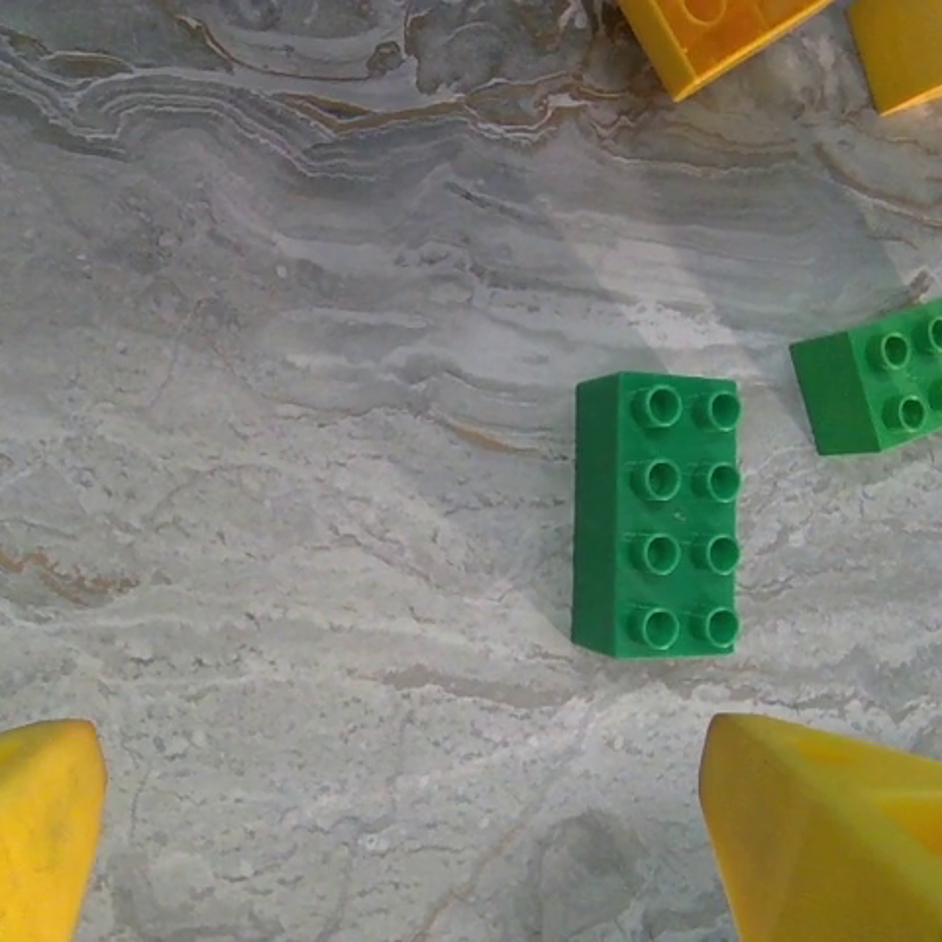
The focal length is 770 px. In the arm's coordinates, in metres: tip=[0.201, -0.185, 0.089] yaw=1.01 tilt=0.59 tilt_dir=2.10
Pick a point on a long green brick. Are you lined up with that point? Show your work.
Long green brick: pixel (656, 515)
Where the gripper would land: (293, 659)
Offset right in the image ≈ 0.078 m
Offset up in the image ≈ 0.030 m
Image right, in the arm's axes = (cos(yaw), sin(yaw)) = (cos(1.01), sin(1.01)) = (0.532, 0.847)
Image up, in the arm's axes = (-sin(yaw), cos(yaw)) = (-0.847, 0.532)
Move = offset right × image right + offset up × image up = 0.078 × (0.532, 0.847) + 0.030 × (-0.847, 0.532) = (0.016, 0.082) m
Goal = tip + move = (0.201, -0.185) + (0.016, 0.082) = (0.217, -0.103) m
Length of the move = √(0.016² + 0.082²) = 0.084 m
Lined up (within 0.02 m)? 0.084 ≥ 0.02, so no
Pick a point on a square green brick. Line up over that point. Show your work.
Square green brick: pixel (909, 369)
Where the gripper would land: (293, 659)
Offset right in the image ≈ 0.152 m
Offset up in the image ≈ 0.067 m
Image right, in the arm's axes = (cos(yaw), sin(yaw)) = (cos(1.01), sin(1.01)) = (0.532, 0.847)
Image up, in the arm's axes = (-sin(yaw), cos(yaw)) = (-0.847, 0.532)
Move = offset right × image right + offset up × image up = 0.152 × (0.532, 0.847) + 0.067 × (-0.847, 0.532) = (0.024, 0.164) m
Goal = tip + move = (0.201, -0.185) + (0.024, 0.164) = (0.225, -0.021) m
Length of the move = √(0.024² + 0.164²) = 0.166 m
Lined up to begin with (within 0.02 m)? 0.166 ≥ 0.02, so no
